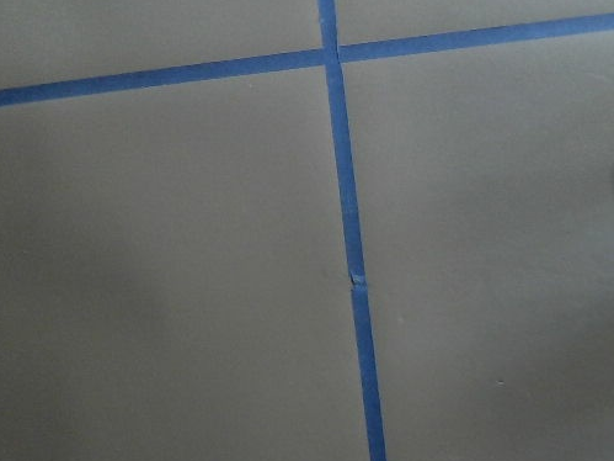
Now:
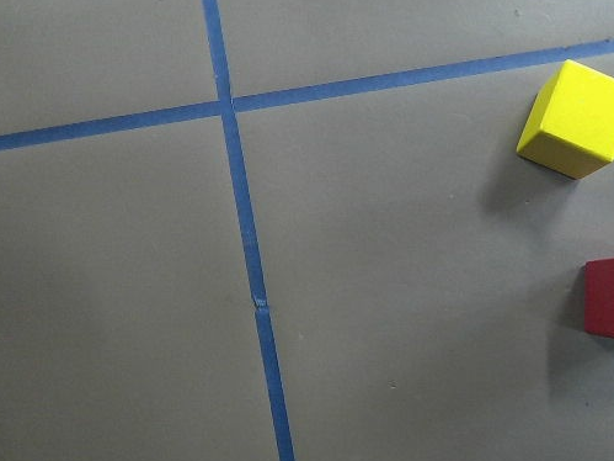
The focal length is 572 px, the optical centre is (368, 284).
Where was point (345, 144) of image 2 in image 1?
[462, 104]
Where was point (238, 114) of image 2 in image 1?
[343, 64]
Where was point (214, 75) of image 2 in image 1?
[319, 19]
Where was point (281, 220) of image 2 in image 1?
[385, 187]
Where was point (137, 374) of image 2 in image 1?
[219, 349]
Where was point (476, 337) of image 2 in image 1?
[600, 332]
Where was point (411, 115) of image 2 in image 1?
[541, 73]
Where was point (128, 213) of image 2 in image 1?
[217, 172]
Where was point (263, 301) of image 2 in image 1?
[361, 278]
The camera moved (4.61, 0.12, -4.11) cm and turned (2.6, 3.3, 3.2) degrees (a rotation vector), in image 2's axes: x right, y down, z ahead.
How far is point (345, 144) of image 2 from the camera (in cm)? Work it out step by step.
Same point in image 1: (462, 104)
Lens distortion: small
Corrected for the turn = (462, 104) rotated by (-2.6, -3.3, -3.2) degrees = (418, 129)
Disparity in x = 418 − 345 = 73 px
Pixels from centre = 418 − 368 = 50 px
Depth = (focal length × move right − pixels from centre × move ahead) / disparity = (572 × 4.61 − 50 × (-4.11)) / 73 = (2636.92 − (-205.5)) / 73 = 2842.42 / 73 = 38.9 cm
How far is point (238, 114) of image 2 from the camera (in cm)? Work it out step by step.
Same point in image 1: (343, 64)
Lens distortion: small
Corrected for the turn = (343, 64) rotated by (-2.6, -3.3, -3.2) degrees = (299, 95)
Disparity in x = 299 − 238 = 61 px
Pixels from centre = 299 − 368 = -69 px
Depth = (focal length × move right − pixels from centre × move ahead) / disparity = (572 × 4.61 − (-69) × (-4.11)) / 61 = (2636.92 − 283.59) / 61 = 2353.33 / 61 = 38.6 cm
